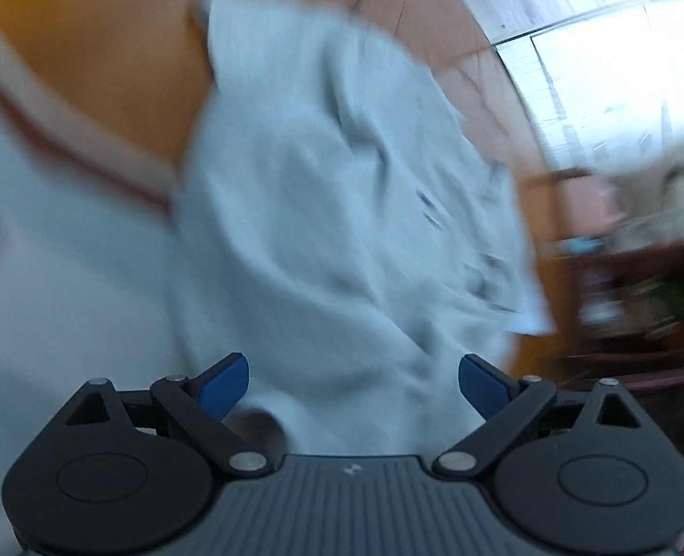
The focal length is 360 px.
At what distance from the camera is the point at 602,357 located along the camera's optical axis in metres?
0.894

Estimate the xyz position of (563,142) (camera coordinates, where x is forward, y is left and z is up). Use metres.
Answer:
(1.215, -0.922, 0.581)

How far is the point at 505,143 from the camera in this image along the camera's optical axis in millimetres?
731

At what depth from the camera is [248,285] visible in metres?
0.183

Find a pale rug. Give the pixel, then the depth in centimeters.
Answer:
(59, 247), 12.4 centimeters

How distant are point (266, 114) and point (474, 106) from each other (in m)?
0.538

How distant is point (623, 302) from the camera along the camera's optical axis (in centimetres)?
99.7

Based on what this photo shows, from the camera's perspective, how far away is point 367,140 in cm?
28.8

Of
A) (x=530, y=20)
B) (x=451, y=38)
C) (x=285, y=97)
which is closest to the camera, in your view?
(x=285, y=97)

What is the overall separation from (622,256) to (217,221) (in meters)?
1.334

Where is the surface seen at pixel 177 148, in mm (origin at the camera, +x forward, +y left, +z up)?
(176, 92, 73)

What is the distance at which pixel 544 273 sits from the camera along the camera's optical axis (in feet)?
2.763

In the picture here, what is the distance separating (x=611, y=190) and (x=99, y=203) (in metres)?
1.786

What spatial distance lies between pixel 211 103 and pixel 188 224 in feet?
0.268

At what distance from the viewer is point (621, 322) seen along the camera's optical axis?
0.973 m

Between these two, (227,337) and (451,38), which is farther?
(451,38)

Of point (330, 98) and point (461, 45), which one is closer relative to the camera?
point (330, 98)

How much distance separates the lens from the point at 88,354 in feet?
0.424
